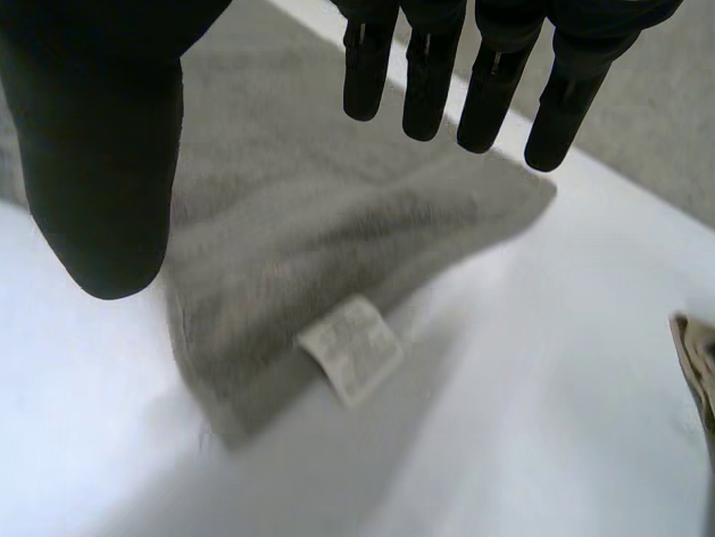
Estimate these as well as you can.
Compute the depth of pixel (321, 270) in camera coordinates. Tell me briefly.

The camera is separated from pixel (321, 270) by 244 millimetres.

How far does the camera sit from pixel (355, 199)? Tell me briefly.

In camera coordinates, pixel (355, 199) has a depth of 296 millimetres.

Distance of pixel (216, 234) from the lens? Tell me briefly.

Pixel (216, 234) has a depth from the camera of 235 millimetres.

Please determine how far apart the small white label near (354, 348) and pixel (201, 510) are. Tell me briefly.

The straight-line distance between the small white label near (354, 348) and pixel (201, 510) is 94 millimetres.

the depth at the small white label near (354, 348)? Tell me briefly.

The small white label near (354, 348) lies at roughly 217 millimetres from the camera.

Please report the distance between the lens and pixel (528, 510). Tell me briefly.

Seen from the camera, pixel (528, 510) lies at a depth of 195 millimetres.

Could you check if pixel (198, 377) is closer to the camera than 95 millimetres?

No

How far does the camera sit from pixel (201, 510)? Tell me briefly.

Along the camera's viewing axis, pixel (201, 510) is 154 millimetres out.

